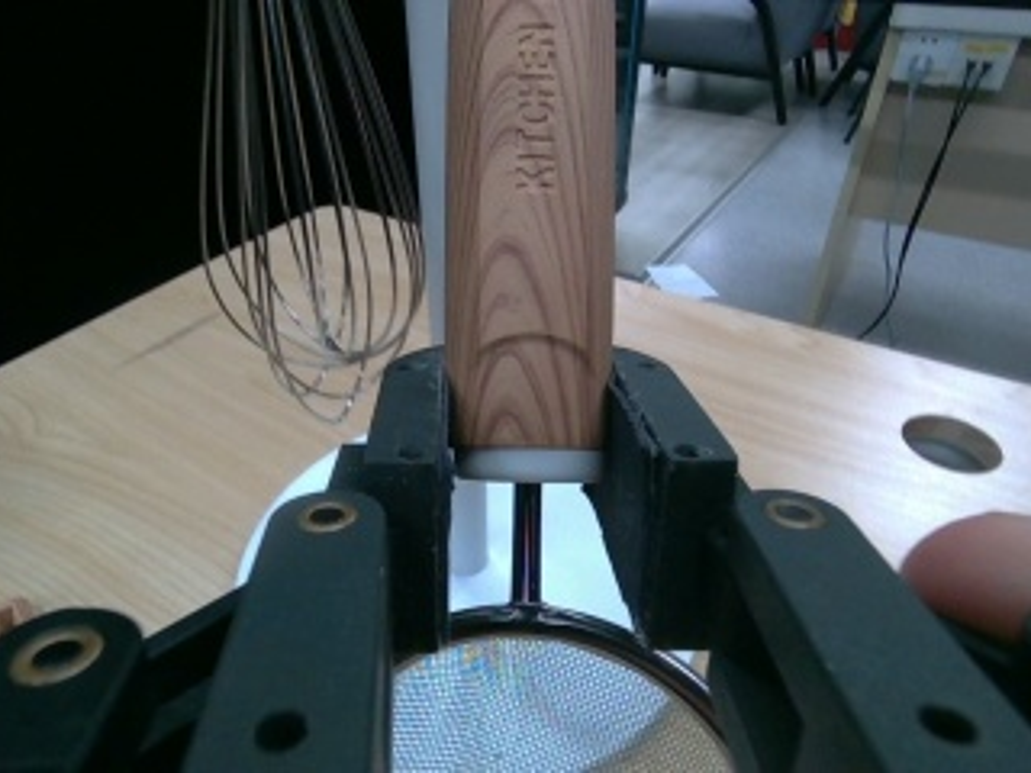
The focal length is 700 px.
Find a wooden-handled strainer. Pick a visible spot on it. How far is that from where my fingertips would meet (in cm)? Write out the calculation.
Where the fingertips would meet: pixel (536, 427), depth ≈ 11.2 cm
Wooden-handled strainer: pixel (526, 210), depth ≈ 9.5 cm
Forward = object depth − fingertip depth = 9.5 − 11.2 = -1.7 cm
Right of the fingertips ≈ -0.3 cm
Down from the fingertips ≈ -3.0 cm
Distance = √(forward² + right² + down²) = √((-1.7)² + (-0.3)² + (-3.0)²) = 3.5 cm
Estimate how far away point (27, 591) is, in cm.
32.5
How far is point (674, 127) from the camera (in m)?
3.02
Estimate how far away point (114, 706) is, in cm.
5.3
